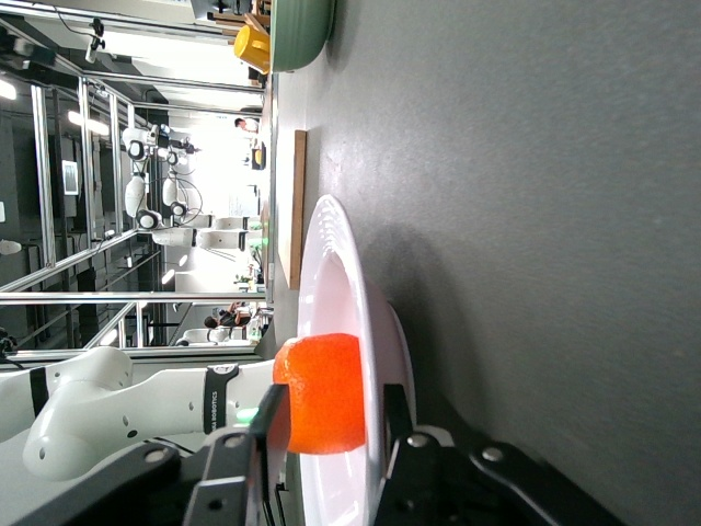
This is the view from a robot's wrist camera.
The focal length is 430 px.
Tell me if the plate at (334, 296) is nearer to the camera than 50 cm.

Yep

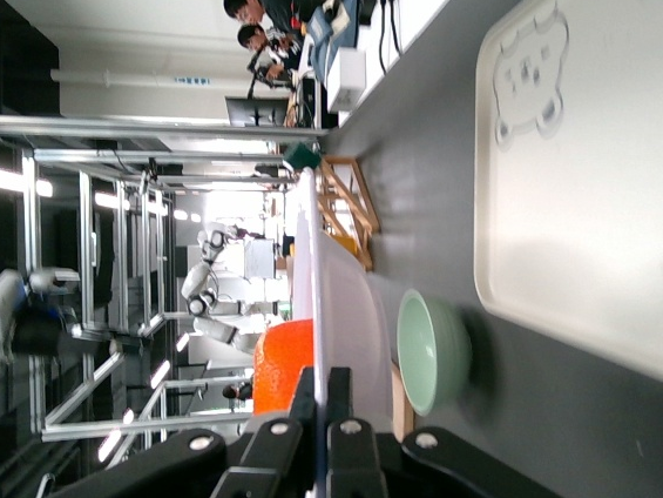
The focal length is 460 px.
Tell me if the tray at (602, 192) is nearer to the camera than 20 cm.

Nope

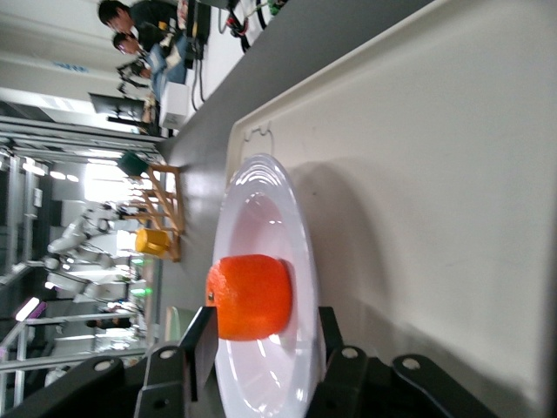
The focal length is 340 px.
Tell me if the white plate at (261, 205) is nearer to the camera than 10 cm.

Nope

